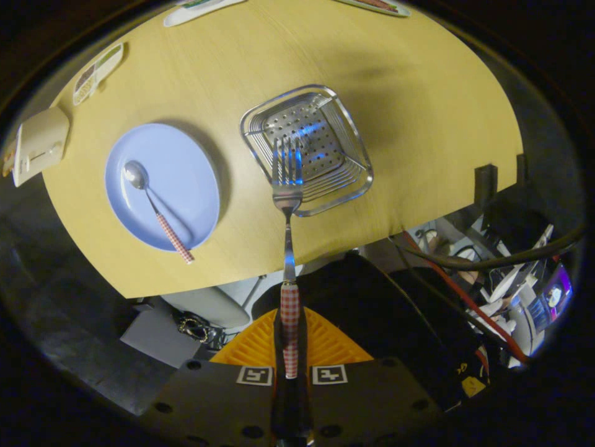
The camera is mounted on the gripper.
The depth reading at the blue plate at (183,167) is 0.225 m.
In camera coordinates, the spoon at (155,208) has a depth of 0.247 m.
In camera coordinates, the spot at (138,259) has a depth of 0.317 m.
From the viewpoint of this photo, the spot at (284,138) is 0.212 m away.
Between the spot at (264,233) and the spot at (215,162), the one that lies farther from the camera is the spot at (264,233).
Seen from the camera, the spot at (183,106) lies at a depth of 0.185 m.
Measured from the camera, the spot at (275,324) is 0.109 m away.
